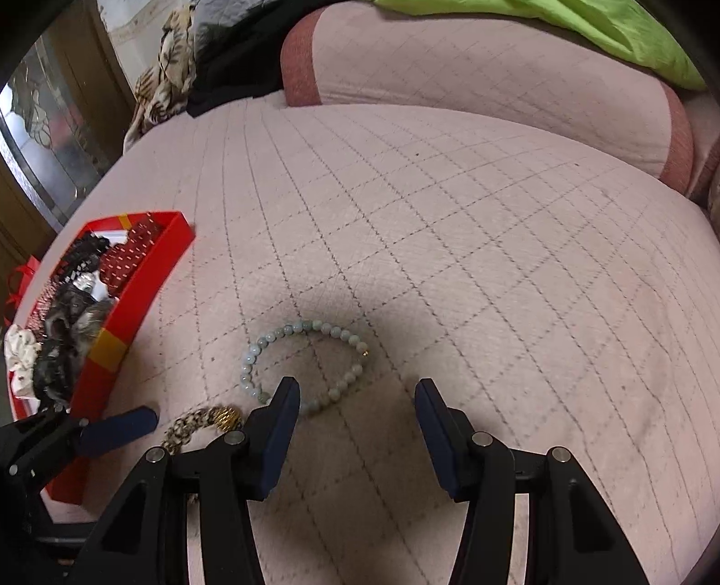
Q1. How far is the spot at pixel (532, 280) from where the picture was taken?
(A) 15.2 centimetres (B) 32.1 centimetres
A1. A

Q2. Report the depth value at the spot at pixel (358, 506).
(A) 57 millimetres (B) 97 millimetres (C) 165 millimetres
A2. B

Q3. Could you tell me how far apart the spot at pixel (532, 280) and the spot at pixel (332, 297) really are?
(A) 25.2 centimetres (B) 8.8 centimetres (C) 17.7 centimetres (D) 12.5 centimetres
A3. D

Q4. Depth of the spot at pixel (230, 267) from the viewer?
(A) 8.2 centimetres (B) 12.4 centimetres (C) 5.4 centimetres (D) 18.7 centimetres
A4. D

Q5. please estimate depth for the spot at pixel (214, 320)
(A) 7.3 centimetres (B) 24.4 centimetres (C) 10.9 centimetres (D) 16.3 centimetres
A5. D

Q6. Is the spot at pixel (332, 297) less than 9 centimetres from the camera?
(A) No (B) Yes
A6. A

